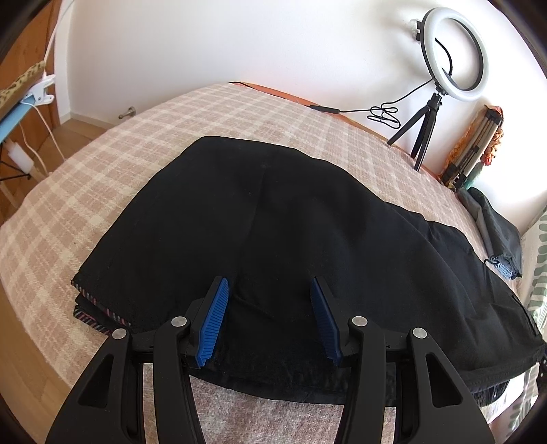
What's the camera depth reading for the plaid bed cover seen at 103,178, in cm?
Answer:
15.2cm
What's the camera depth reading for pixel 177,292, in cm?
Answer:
10.9cm
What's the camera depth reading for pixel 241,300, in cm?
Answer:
11.5cm
